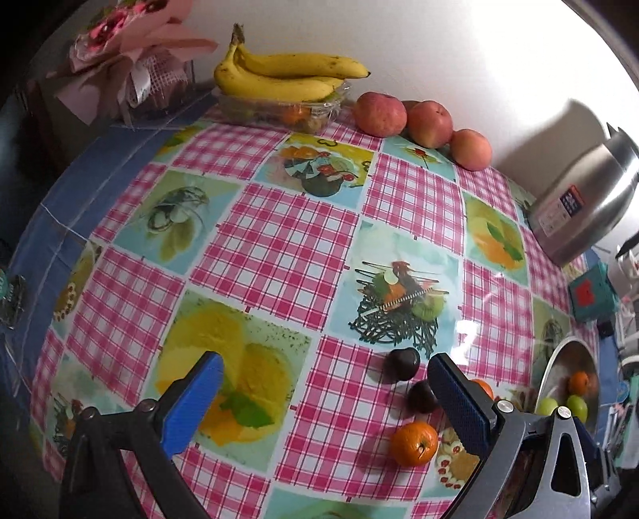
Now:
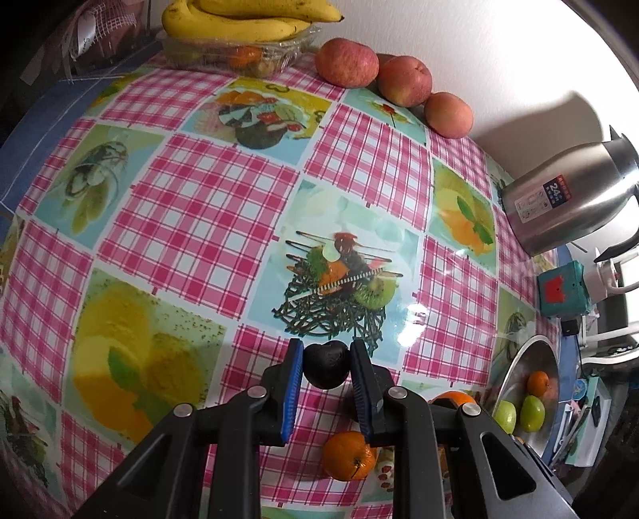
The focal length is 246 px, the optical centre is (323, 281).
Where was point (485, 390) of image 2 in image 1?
[529, 390]
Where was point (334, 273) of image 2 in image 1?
[395, 293]
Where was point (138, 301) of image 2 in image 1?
[232, 317]
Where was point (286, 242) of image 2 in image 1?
[356, 270]
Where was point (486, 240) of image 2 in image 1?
[516, 257]
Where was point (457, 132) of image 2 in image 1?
[480, 164]
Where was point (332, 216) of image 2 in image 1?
[388, 249]
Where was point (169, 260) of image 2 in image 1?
[259, 285]
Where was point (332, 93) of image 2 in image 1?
[373, 144]
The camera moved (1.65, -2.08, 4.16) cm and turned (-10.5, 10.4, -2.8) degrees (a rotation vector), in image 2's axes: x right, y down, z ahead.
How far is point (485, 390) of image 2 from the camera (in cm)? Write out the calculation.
Same point in image 1: (529, 390)
Lens distortion: too large to triangulate
Depth ≈ 19.8 cm
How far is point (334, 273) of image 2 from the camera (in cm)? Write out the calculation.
Same point in image 1: (395, 293)
Lens distortion: small
Corrected for the turn = (395, 293) rotated by (10.5, -10.4, 2.8) degrees = (349, 250)
Shift in y = 250 - 273 = -23 px
Pixels from centre = 250 - 281 = -31 px
Depth = (focal length * move down - pixels from centre * move ahead) / shift = (246 * (-2.08) - (-31) * 4.16) / (-23) = (-511.68 - (-128.96)) / (-23) = -382.72 / (-23) = 16.6 cm
